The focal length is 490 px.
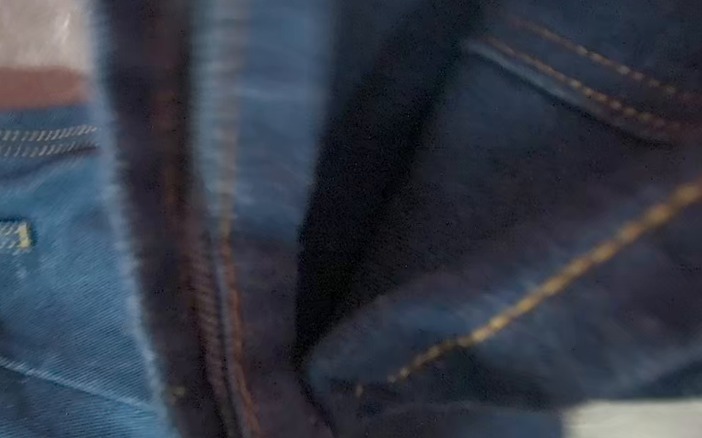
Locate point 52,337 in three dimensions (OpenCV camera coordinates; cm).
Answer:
(-11.9, 4.4, 17.8)

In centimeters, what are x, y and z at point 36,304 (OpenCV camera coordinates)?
(-12.6, 3.2, 17.9)

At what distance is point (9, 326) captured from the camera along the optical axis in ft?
0.590

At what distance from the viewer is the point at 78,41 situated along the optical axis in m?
0.209

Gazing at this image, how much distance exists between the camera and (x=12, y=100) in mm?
207

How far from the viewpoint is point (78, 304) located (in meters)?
0.178

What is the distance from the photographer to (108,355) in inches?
6.95

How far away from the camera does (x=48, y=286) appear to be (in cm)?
17.9

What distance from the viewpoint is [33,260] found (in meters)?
0.179

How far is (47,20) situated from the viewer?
0.690 ft

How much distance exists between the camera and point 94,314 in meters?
0.177
